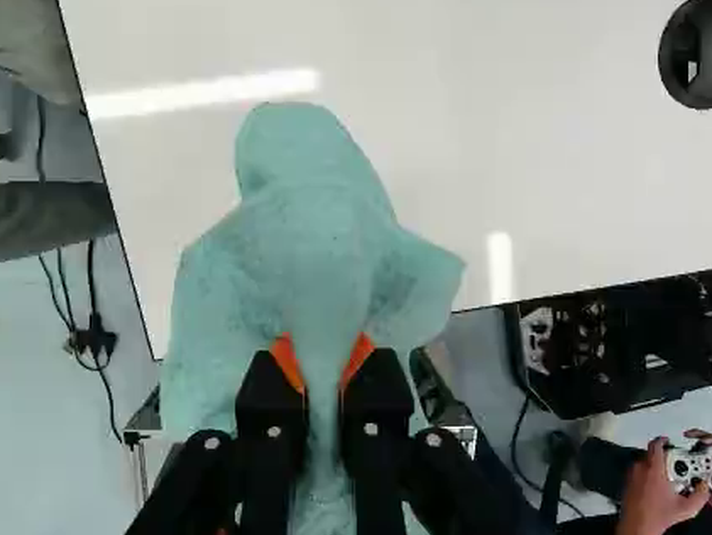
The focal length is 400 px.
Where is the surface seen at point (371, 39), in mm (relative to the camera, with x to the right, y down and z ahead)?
(11, -171, 305)

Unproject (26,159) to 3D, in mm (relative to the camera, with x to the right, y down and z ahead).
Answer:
(-857, -279, 977)

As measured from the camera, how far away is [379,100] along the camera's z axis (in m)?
0.32

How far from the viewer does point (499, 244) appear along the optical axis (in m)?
0.35

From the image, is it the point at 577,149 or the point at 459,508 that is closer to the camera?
the point at 459,508

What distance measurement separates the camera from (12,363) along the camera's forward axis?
1.09 m

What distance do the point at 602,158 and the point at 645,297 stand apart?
2.823ft

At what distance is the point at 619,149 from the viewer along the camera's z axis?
0.35m

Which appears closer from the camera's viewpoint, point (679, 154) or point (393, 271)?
point (393, 271)

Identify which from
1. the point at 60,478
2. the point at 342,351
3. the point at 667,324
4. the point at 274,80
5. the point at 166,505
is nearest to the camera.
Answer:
the point at 166,505

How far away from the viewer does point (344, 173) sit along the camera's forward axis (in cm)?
16.9

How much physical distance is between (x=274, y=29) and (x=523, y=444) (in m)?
1.41

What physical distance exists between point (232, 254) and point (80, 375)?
4.153 feet

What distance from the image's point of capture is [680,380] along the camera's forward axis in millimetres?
1134

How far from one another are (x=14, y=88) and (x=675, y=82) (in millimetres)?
1296

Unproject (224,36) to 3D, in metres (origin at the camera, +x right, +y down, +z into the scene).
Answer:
(-0.098, -0.172, 0.292)

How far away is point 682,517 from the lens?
72.3cm

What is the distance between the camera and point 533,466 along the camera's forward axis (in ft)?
4.46

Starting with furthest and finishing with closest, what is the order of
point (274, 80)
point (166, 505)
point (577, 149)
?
point (577, 149), point (274, 80), point (166, 505)

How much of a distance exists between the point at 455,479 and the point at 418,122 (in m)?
0.27

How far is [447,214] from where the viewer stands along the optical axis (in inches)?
13.44

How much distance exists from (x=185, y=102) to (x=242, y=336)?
219 millimetres

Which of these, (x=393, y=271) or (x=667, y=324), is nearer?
(x=393, y=271)
